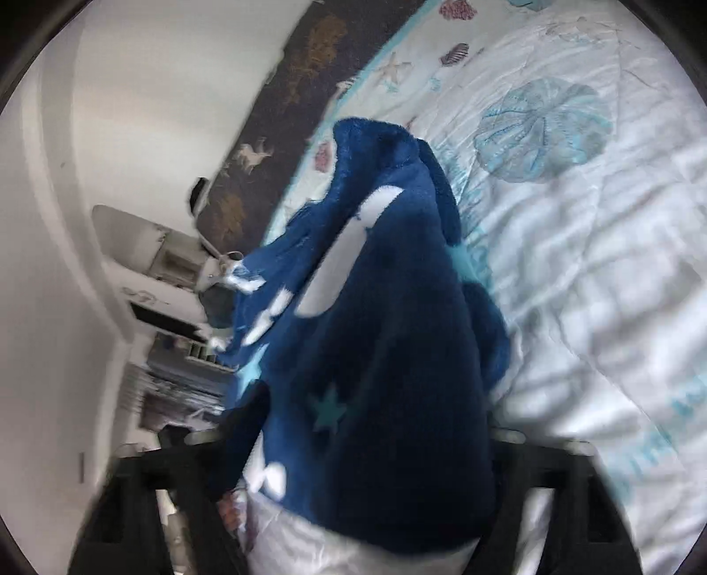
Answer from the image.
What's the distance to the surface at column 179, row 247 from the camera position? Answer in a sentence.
The surface at column 179, row 247 lies at roughly 3.232 m from the camera.
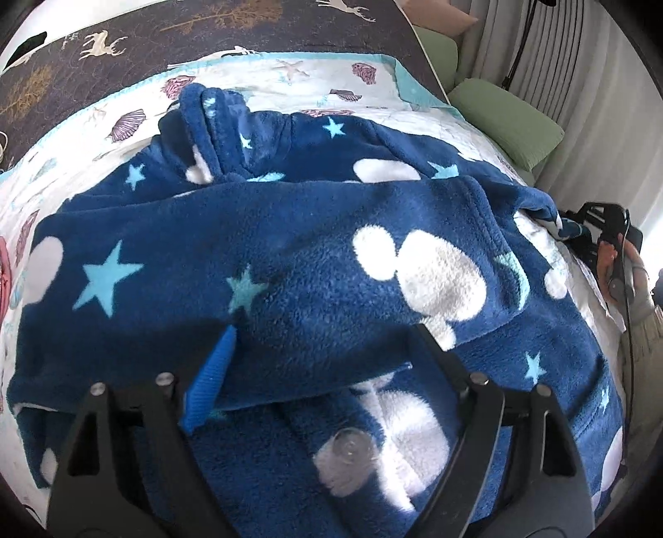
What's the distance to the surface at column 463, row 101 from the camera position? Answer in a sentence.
The surface at column 463, row 101 lies at roughly 0.762 m from the camera.
